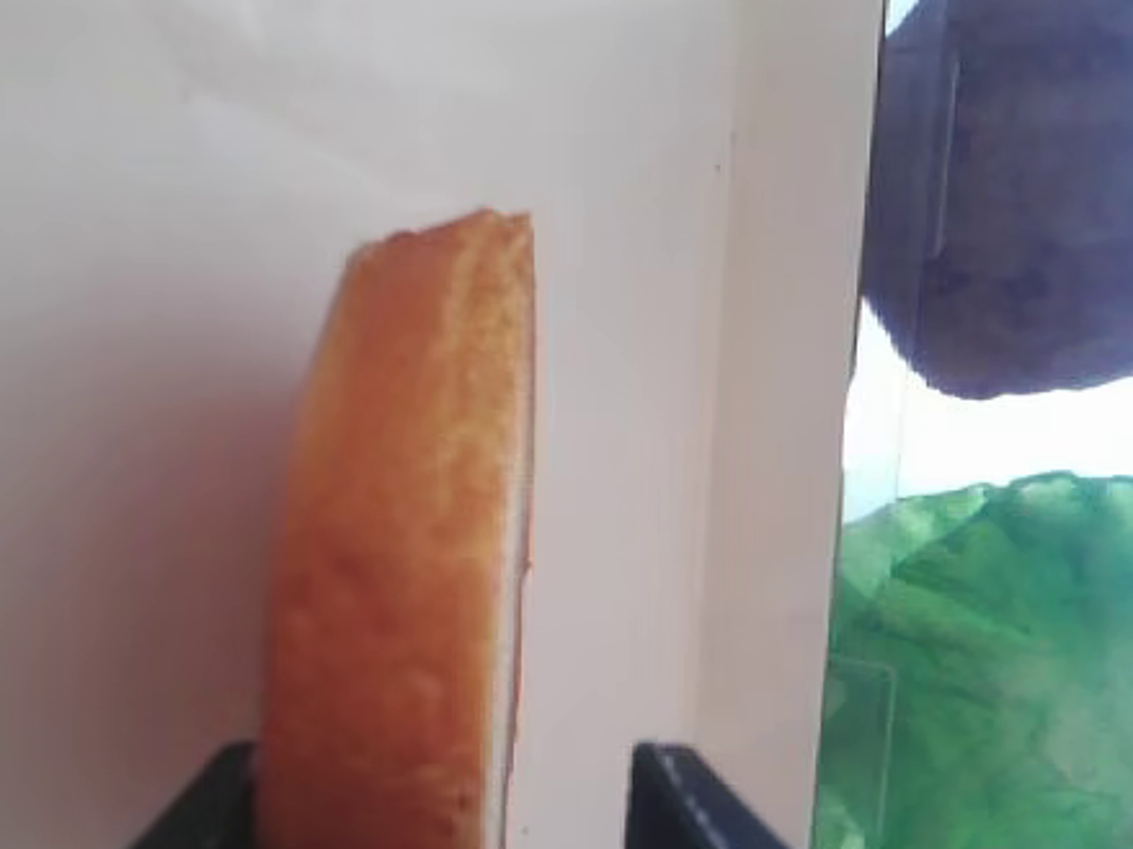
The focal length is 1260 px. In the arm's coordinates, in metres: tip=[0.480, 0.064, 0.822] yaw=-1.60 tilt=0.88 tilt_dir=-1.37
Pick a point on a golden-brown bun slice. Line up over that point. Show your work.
Golden-brown bun slice: pixel (409, 499)
Spot straight below the gripper: (155, 685)
Error right in the picture ≈ -0.021 m, ignoring height (the point only appears right of the landing spot because of the viewpoint)
Error up in the picture ≈ 0.033 m
Picture right, in the arm's axes = (cos(yaw), sin(yaw)) = (cos(-1.60), sin(-1.60)) = (-0.029, -1.000)
Picture up, in the arm's axes = (-sin(yaw), cos(yaw)) = (1.000, -0.029)
Move = error right · picture right + error up · picture up = -0.021 · (-0.029, -1.000) + 0.033 · (1.000, -0.029) = (0.034, 0.020) m
New position = tip + move = (0.480, 0.064) + (0.034, 0.020) = (0.514, 0.084) m
Length of the move = √(0.034² + 0.020²) = 0.039 m
Lined up to begin with (within 0.02 m)? 0.039 ≥ 0.02, so no
